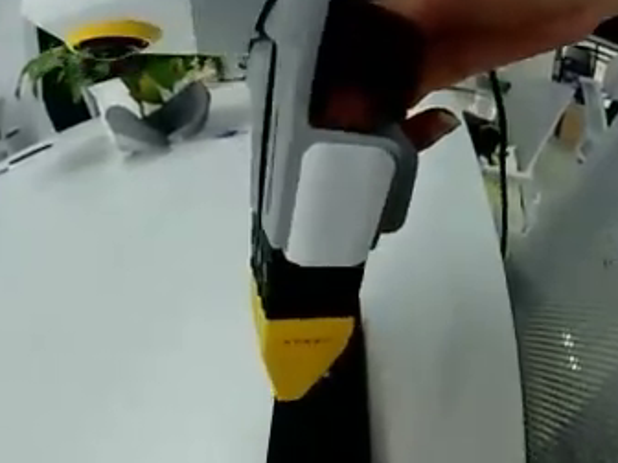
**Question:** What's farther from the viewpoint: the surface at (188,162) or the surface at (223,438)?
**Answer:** the surface at (188,162)

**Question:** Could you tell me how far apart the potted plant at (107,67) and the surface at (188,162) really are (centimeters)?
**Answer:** roughly 24.1 cm

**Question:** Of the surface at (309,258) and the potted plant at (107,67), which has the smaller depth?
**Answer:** the surface at (309,258)

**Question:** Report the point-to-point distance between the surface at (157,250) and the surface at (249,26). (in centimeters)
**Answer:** roughly 22.3 cm

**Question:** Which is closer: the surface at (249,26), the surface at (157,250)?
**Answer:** the surface at (249,26)

